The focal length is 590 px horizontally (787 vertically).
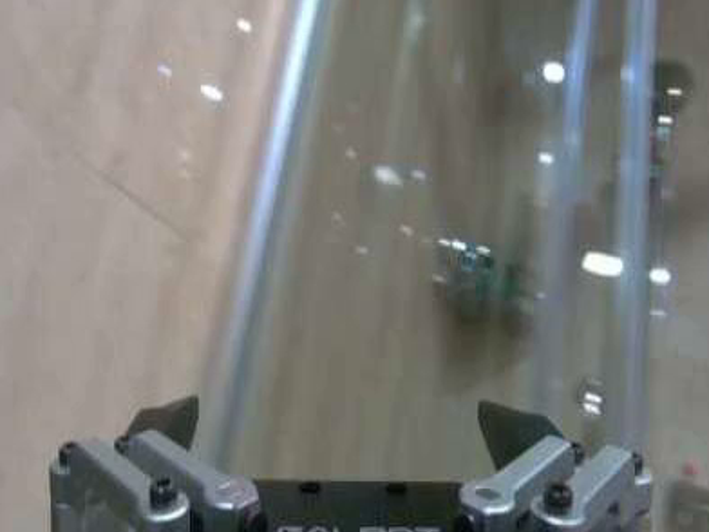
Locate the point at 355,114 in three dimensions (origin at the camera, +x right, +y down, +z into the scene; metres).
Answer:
(-0.001, -0.183, 0.942)

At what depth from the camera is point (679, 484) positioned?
3.650 ft

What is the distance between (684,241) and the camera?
124.4 centimetres

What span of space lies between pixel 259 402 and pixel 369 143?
0.365 meters

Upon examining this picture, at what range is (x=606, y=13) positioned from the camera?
622mm

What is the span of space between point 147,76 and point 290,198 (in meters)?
0.273

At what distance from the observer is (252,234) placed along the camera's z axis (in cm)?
74.8

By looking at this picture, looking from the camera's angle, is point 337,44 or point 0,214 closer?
point 0,214

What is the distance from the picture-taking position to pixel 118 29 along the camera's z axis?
1.885ft

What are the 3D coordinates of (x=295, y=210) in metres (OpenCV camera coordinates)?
(-0.087, -0.060, 0.844)

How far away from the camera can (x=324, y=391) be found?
87.4 cm

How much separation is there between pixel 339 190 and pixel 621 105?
429mm

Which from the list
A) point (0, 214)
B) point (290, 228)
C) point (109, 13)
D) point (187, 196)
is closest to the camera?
point (0, 214)

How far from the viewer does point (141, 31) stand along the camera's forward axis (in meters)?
0.602

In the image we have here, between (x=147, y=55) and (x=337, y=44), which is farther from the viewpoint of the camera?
(x=337, y=44)

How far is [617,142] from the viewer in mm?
596

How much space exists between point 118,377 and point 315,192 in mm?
378
